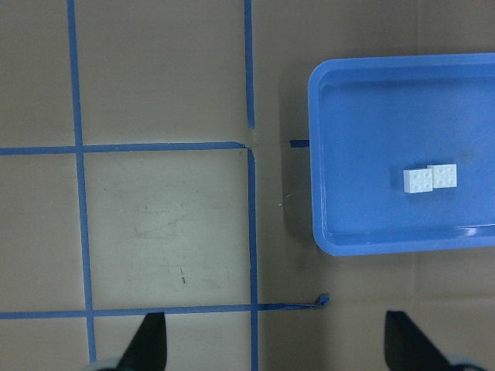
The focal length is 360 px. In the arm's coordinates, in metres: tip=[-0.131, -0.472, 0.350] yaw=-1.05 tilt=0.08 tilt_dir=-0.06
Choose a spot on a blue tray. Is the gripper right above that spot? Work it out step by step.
Blue tray: pixel (390, 115)
Spot straight below the gripper: (249, 215)
Gap right in the image ~ 0.204 m
Gap up in the image ~ 0.139 m
Image right, in the arm's axes = (cos(yaw), sin(yaw)) = (cos(-1.05), sin(-1.05)) = (0.498, -0.867)
Image up, in the arm's axes = (-sin(yaw), cos(yaw)) = (0.867, 0.498)
Move = gap right * image right + gap up * image up = 0.204 * (0.498, -0.867) + 0.139 * (0.867, 0.498) = (0.222, -0.108) m
Goal = tip + move = (-0.131, -0.472) + (0.222, -0.108) = (0.091, -0.580) m
Distance to move = sqrt(0.222**2 + (-0.108)**2) = 0.247 m
Lined up (within 0.02 m)? 0.247 >= 0.02, so no
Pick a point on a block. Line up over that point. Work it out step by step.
Block: pixel (418, 179)
Spot straight below the gripper: (249, 215)
Gap right in the image ~ 0.236 m
Gap up in the image ~ 0.047 m
Image right, in the arm's axes = (cos(yaw), sin(yaw)) = (cos(-1.05), sin(-1.05)) = (0.498, -0.867)
Image up, in the arm's axes = (-sin(yaw), cos(yaw)) = (0.867, 0.498)
Move = gap right * image right + gap up * image up = 0.236 * (0.498, -0.867) + 0.047 * (0.867, 0.498) = (0.158, -0.181) m
Goal = tip + move = (-0.131, -0.472) + (0.158, -0.181) = (0.027, -0.653) m
Distance to move = sqrt(0.158**2 + (-0.181)**2) = 0.240 m
Lined up already (within 0.02 m)? 0.240 >= 0.02, so no
